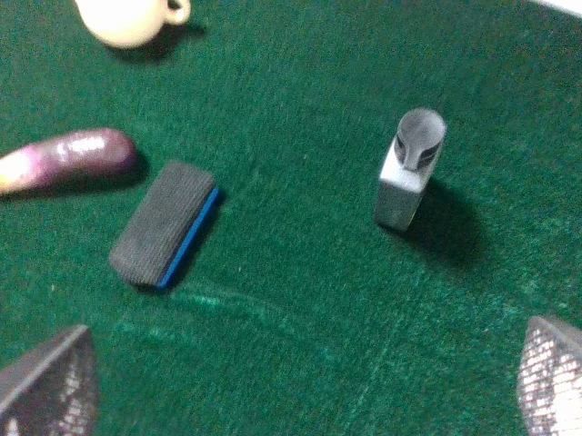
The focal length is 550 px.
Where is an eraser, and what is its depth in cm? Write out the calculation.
Position in the image: (165, 222)
Opposite edges: (130, 283), (200, 169)
Size in the image = √((200 - 130)² + (283 - 169)²) = 134 px
Physical size ≈ 12.1 cm
Distance from the camera = focal length · physical size / size in the image = 550 · 12.1 / 134 = 49.7 cm
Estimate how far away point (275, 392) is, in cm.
47.1
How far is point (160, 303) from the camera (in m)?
0.503
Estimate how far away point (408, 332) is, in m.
0.476
